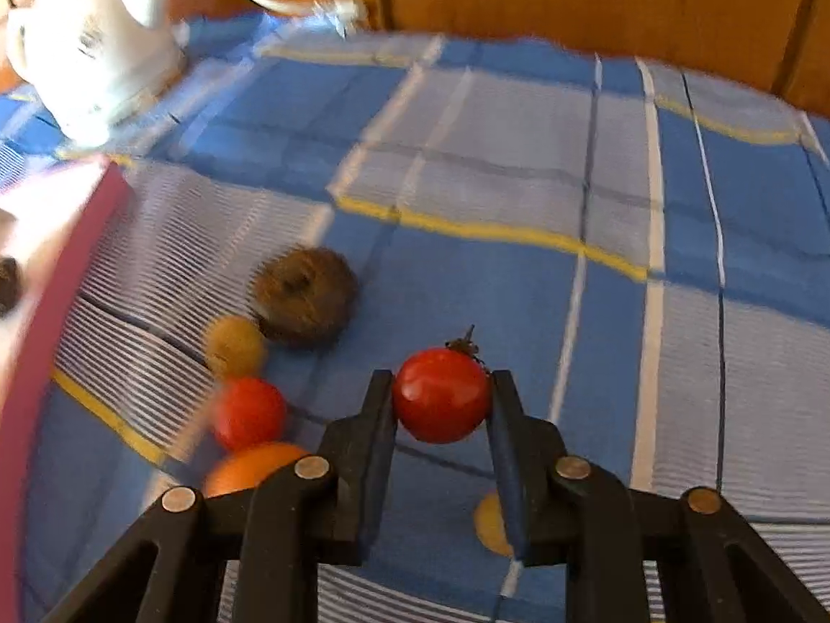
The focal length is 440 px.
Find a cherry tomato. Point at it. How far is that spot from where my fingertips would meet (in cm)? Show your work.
Where the fingertips would meet: at (445, 387), depth ≈ 12.9 cm
Cherry tomato: at (442, 395), depth ≈ 10.4 cm
Forward = object depth - fingertip depth = 10.4 - 12.9 = -2.5 cm
Right of the fingertips ≈ -0.1 cm
Down from the fingertips ≈ -0.5 cm
Straight-line distance = sqrt(forward^2 + right^2 + down^2) = sqrt((-2.5)^2 + (-0.1)^2 + (-0.5)^2) = 2.6 cm
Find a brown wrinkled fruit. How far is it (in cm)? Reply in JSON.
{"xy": [305, 294], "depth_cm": 17.2}
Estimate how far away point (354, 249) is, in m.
0.213
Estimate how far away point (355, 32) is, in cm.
37.1
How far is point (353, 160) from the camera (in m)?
0.253
